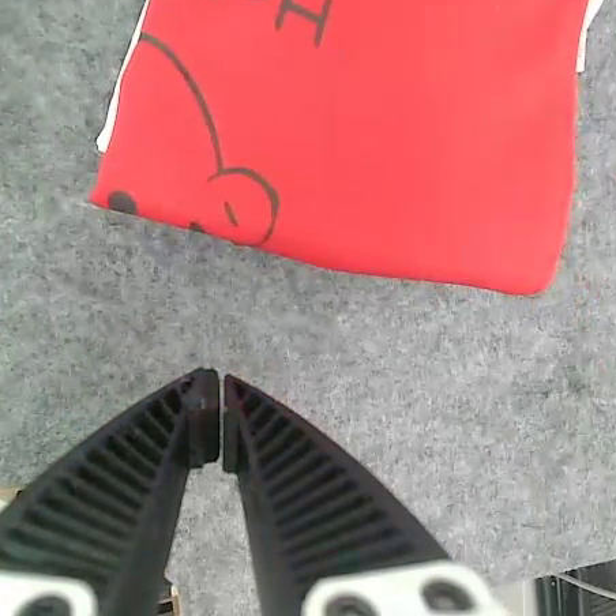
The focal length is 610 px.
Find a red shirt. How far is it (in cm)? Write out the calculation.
Position in the image: (360, 111)
Opposite edges: (122, 68), (574, 129)
Size in pixels = sqrt((574 - 122)^2 + (129 - 68)^2) = 456 px
Real size ≈ 14.0 cm
Depth = focal length * real size / size in pixels = 610 * 14.0 / 456 = 18.7 cm
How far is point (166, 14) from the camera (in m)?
0.18
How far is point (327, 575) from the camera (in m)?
0.08
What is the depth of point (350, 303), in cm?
27.9
